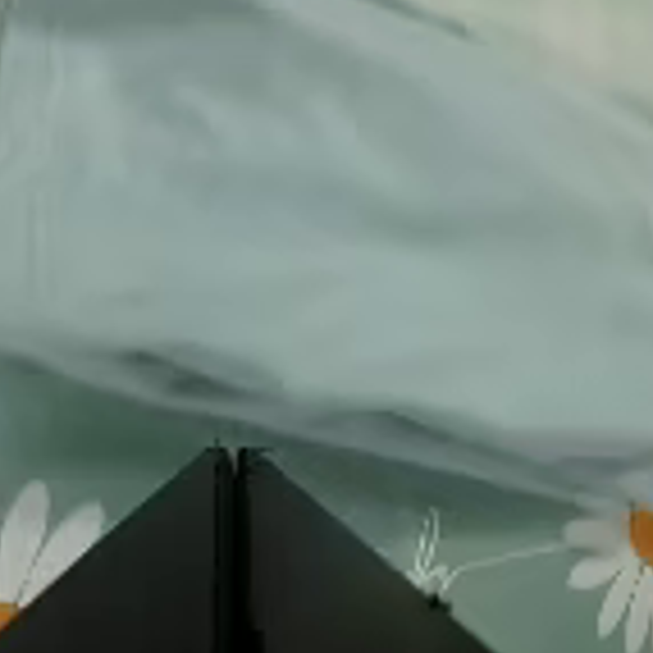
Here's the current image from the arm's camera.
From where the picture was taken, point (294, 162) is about 16.4in away.
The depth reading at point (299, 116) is 16.5in.
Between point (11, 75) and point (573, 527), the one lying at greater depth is point (573, 527).
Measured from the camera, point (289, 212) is 16.3in away.
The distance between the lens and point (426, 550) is 17.1in.
